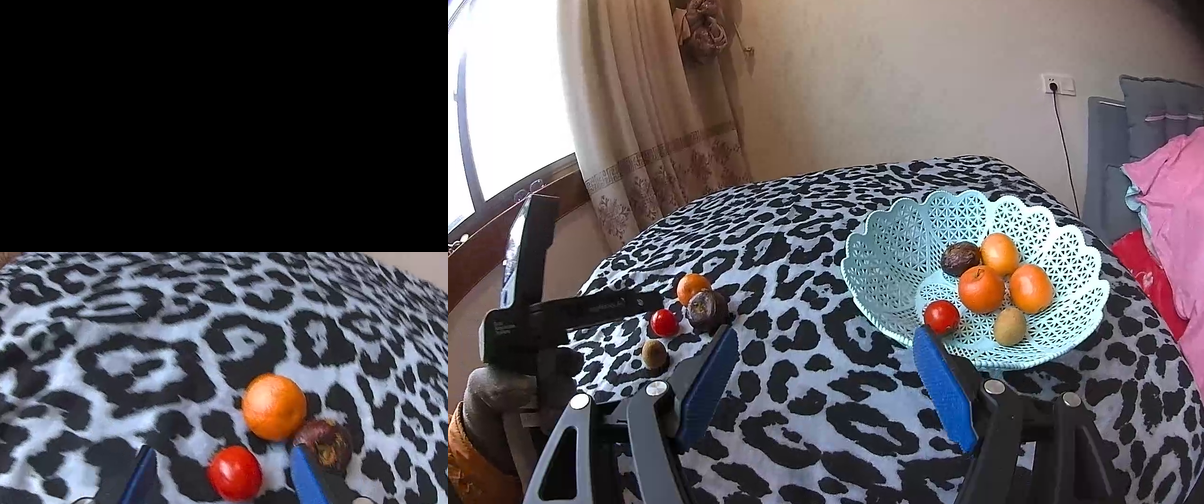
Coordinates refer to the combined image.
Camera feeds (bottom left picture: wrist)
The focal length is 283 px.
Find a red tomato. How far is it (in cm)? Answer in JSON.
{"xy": [235, 473], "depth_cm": 13.6}
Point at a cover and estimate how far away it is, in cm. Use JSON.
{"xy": [134, 359], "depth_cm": 19.5}
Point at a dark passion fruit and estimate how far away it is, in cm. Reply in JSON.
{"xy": [325, 441], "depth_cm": 15.0}
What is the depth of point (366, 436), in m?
0.189
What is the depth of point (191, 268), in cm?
28.7
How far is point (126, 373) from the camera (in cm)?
18.6
